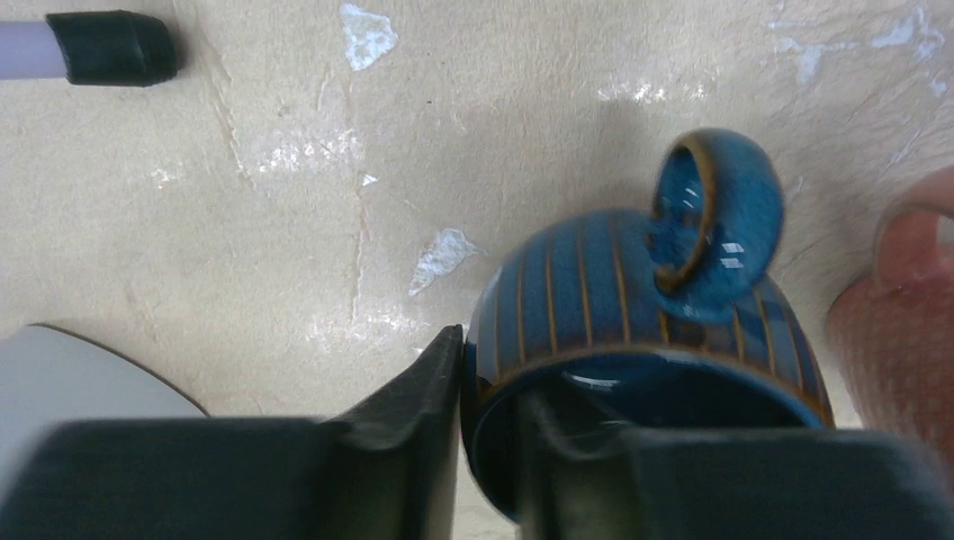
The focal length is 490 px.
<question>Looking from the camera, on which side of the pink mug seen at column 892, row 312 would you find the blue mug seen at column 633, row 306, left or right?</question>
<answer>left</answer>
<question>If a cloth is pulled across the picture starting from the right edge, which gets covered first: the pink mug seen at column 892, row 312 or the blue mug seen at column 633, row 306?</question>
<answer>the pink mug</answer>
